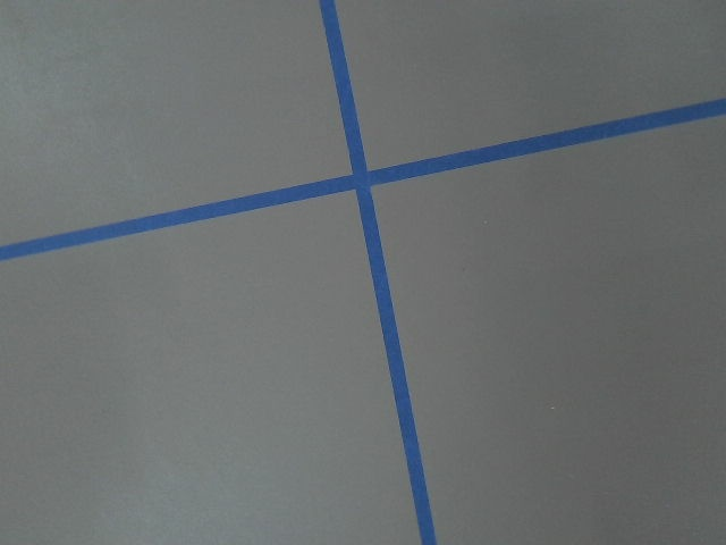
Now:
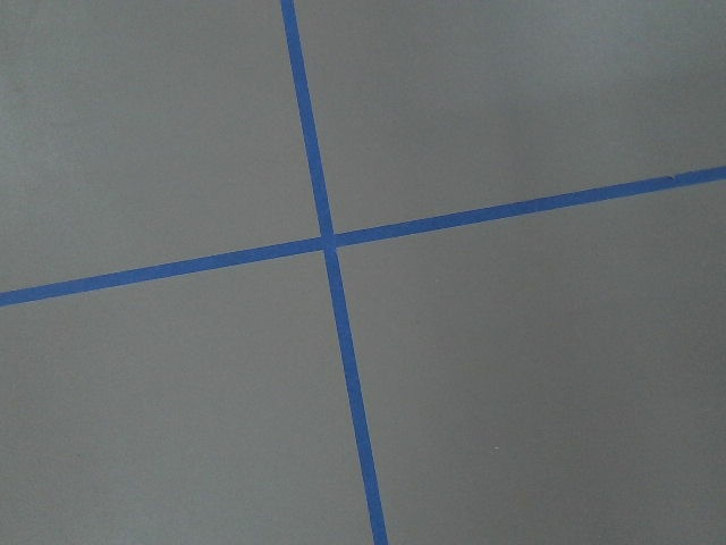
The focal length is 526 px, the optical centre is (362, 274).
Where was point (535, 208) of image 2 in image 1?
[601, 134]
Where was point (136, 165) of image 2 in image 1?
[148, 99]
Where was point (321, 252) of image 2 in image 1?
[353, 192]
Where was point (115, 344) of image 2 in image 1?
[135, 296]
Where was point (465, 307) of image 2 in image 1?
[517, 250]
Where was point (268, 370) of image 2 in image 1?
[298, 323]
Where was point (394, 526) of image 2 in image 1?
[437, 488]
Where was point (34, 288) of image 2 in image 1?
[49, 238]
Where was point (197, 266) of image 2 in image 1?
[219, 210]
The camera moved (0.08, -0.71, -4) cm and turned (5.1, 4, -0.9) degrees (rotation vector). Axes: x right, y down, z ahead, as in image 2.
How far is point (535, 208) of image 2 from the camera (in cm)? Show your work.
Match in image 1: (601, 134)
Lens distortion: small
Without the rotation = (601, 134) rotated by (-5.1, -4, 0.9) degrees = (556, 190)
Shift in x = 556 - 535 = 21 px
Pixels from centre = 556 - 362 = 194 px
Depth = (focal length * move right - pixels from centre * move ahead) / shift = (526 * 0.08 - 194 * (-4)) / 21 = (42.08 - (-776)) / 21 = 818.08 / 21 = 39.0 cm
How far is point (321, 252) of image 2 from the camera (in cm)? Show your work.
Match in image 1: (353, 192)
Lens distortion: small
Without the rotation = (353, 192) rotated by (-5.1, -4, 0.9) degrees = (317, 239)
Shift in y = 239 - 252 = -13 px
Pixels from centre = 239 - 274 = -35 px
Depth = (focal length * move down - pixels from centre * move ahead) / shift = (526 * (-0.71) - (-35) * (-4)) / (-13) = (-373.46 - 140) / (-13) = -513.46 / (-13) = 39.5 cm
